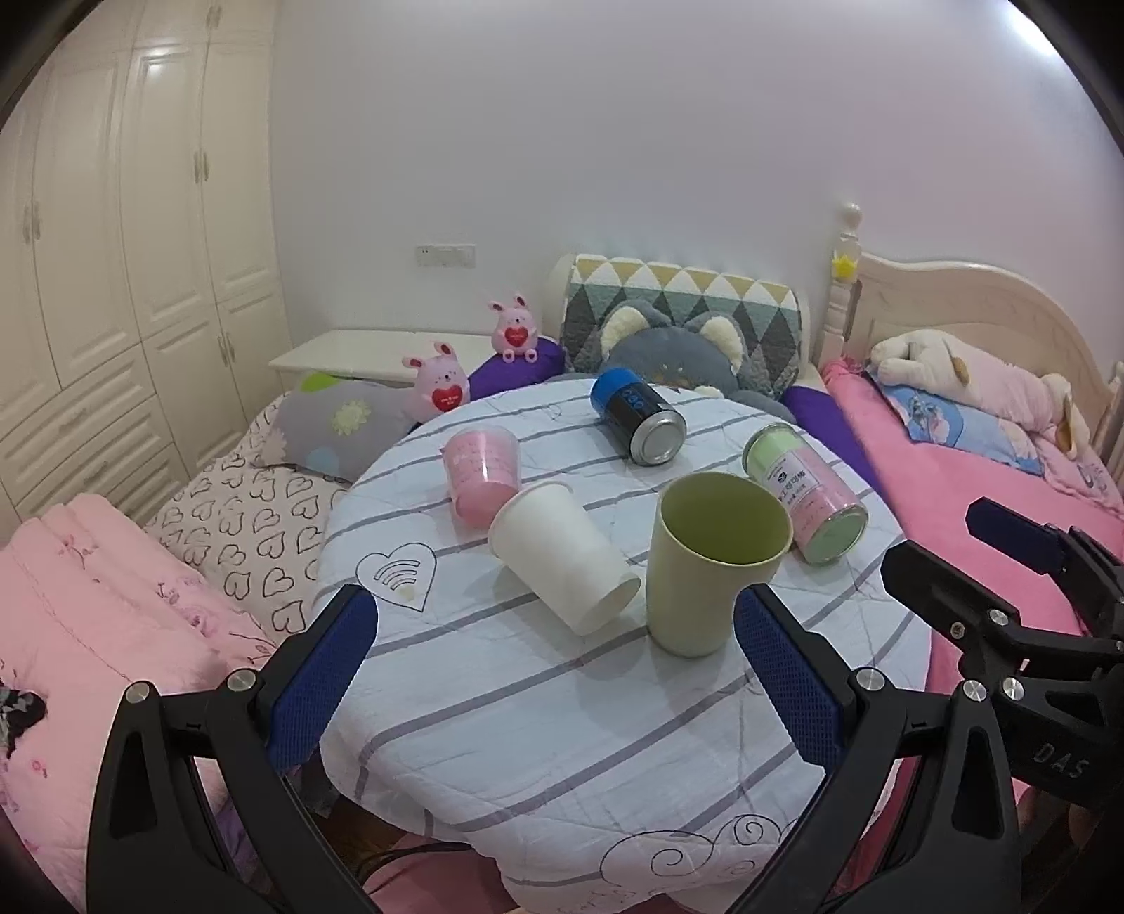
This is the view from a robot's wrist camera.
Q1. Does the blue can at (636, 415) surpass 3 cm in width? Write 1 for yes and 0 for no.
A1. 1

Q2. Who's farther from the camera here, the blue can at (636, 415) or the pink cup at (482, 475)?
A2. The blue can.

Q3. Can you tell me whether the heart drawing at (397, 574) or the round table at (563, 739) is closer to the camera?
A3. The round table, I think.

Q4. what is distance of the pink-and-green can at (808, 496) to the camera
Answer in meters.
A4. Somewhere near 0.306 m.

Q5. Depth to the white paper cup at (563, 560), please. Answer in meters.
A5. I'd say 0.257 m.

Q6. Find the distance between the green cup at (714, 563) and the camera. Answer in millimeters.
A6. 192 mm, roughly.

